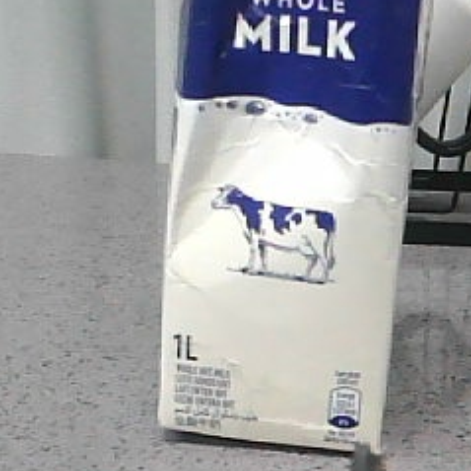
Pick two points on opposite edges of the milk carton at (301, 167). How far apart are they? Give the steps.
Physical size ≈ 7.0 cm
Opposite edges: (174, 158), (408, 175)
Size in the image = sqrt((408 - 174)^2 + (175 - 158)^2) = 235 px
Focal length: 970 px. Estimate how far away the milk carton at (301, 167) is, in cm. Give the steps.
Depth = focal length * physical size / size in the image = 970 * 7.0 / 235 = 28.9 cm
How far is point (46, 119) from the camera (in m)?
0.70
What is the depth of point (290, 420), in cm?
31.6
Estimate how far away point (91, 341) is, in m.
0.40
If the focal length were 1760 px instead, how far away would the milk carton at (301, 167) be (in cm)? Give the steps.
Depth = focal length * physical size / size in the image = 1760 * 7.0 / 235 = 52.4 cm
